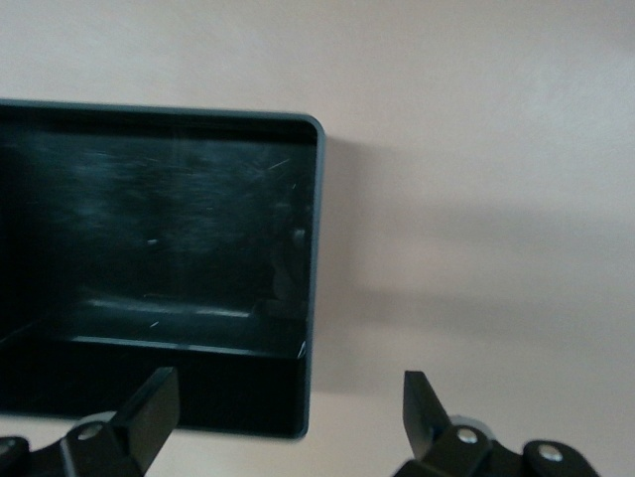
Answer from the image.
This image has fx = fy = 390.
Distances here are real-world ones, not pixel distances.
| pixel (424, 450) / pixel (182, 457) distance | 0.399 meters |
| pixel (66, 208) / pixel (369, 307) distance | 0.298 meters |
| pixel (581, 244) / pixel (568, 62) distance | 0.155 meters |
